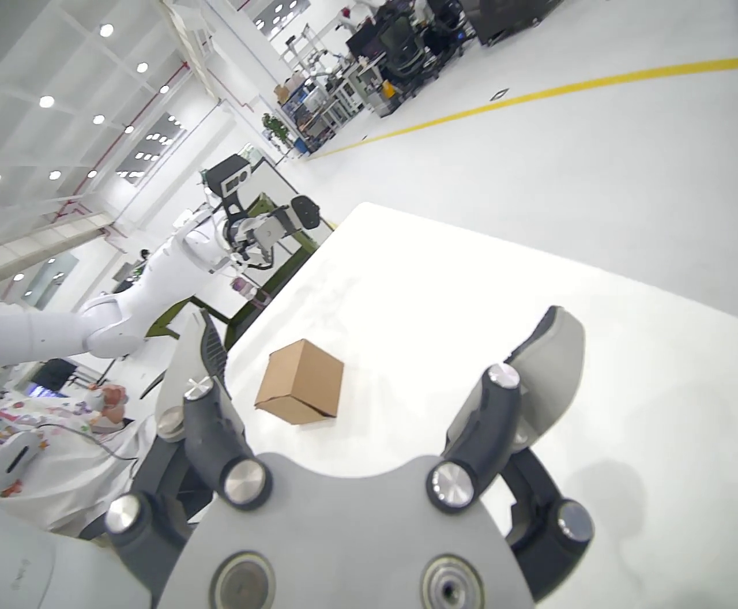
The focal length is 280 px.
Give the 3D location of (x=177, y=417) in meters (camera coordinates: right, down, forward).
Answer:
(-0.051, 0.036, 0.073)

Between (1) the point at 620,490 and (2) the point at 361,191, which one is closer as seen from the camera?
(1) the point at 620,490

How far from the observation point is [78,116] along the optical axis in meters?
4.242

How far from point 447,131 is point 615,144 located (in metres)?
1.276

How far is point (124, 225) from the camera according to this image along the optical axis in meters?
5.515

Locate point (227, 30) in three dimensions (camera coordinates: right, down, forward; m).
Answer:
(-2.188, -4.214, 4.152)

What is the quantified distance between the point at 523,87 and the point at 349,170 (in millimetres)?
1784

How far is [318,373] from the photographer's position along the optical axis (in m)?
0.369

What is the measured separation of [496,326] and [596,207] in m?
1.022

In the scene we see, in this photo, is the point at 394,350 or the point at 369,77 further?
the point at 369,77

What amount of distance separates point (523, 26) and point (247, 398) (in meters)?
3.529

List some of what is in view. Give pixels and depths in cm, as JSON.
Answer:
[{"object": "carton", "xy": [300, 389], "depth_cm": 33.8}]

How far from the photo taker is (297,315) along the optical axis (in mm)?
610

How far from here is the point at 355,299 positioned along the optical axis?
493 mm

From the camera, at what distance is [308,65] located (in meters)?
4.245

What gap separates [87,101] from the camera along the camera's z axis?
4.203 m

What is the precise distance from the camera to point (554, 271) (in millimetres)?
271

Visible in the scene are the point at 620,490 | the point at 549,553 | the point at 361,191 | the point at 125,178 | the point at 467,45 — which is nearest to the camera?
the point at 549,553
